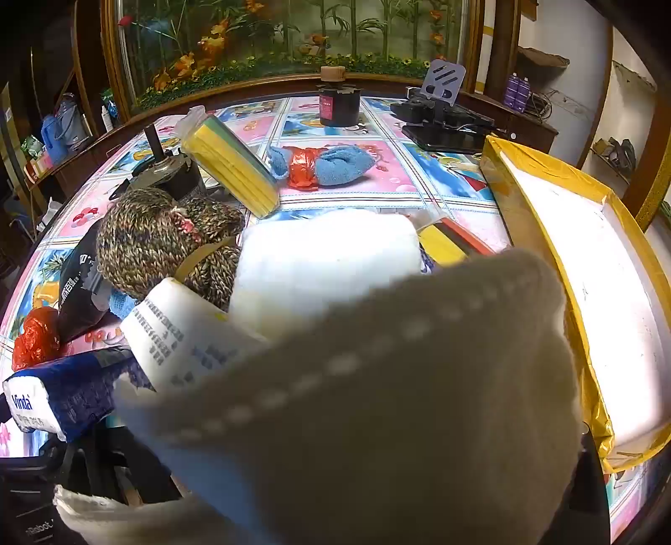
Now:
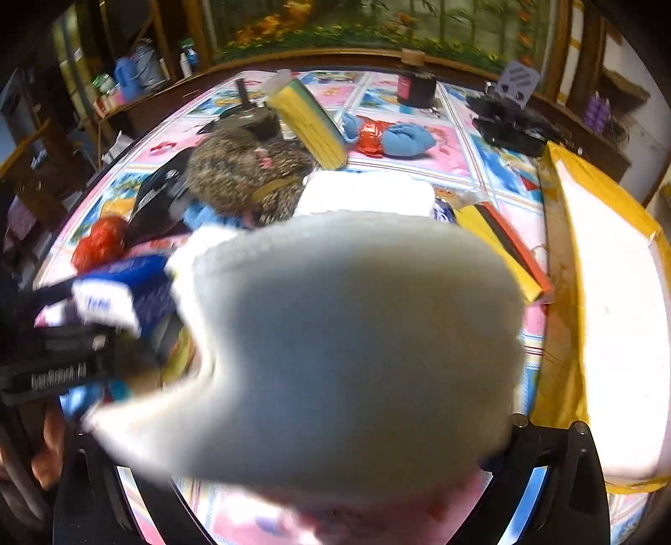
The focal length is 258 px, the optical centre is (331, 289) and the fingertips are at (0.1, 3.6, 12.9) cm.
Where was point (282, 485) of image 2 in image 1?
out of view
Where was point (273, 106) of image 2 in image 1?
[188, 152]
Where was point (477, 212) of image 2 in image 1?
[439, 232]
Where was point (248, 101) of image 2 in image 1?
[162, 150]
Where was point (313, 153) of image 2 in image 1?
[241, 200]
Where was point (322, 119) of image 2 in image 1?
[245, 158]
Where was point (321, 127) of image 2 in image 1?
[246, 167]
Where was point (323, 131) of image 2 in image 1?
[248, 171]
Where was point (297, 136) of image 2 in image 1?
[220, 182]
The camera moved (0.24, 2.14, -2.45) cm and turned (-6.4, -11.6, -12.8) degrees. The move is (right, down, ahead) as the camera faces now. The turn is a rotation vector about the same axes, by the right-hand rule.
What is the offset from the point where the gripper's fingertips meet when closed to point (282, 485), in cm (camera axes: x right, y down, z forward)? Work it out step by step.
In image 1: out of view, so can't triangulate
Depth ≈ 5.5 cm
Right of the camera ≈ -1.3 cm
Down from the camera ≈ 5.4 cm
From the fingertips = (right, down, depth) − fingertips = (-1.3, 5.4, 5.5) − (0.1, 3.6, 12.9) = (-1.4, 1.8, -7.4) cm
Would the fingertips close on that exact spot? no
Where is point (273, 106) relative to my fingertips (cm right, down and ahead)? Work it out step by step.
In image 1: (188, 152)
Lens distortion: too large to triangulate
Depth ≈ 15.6 cm
Right of the camera ≈ -4.4 cm
Down from the camera ≈ -13.9 cm
From the fingertips = (right, down, depth) − fingertips = (-4.4, -13.9, 15.6) − (0.1, 3.6, 12.9) = (-4.5, -17.5, 2.7) cm
Would the fingertips close on that exact spot? no
